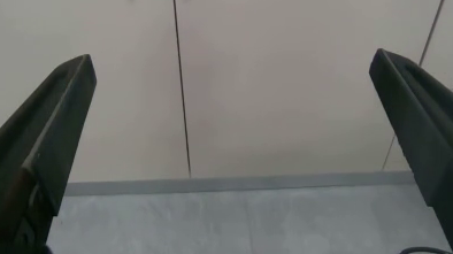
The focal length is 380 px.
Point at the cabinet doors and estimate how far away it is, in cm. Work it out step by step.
Pixel: (312, 20)
Opposite edges: (181, 23), (430, 23)
Apparent span = 430 − 181 = 249 px
True span ≈ 39.0 cm
Depth = focal length × true span / apparent span = 380 × 39.0 / 249 = 59.5 cm
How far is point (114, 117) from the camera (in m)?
0.687
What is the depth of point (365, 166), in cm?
77.5
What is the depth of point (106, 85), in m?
0.643
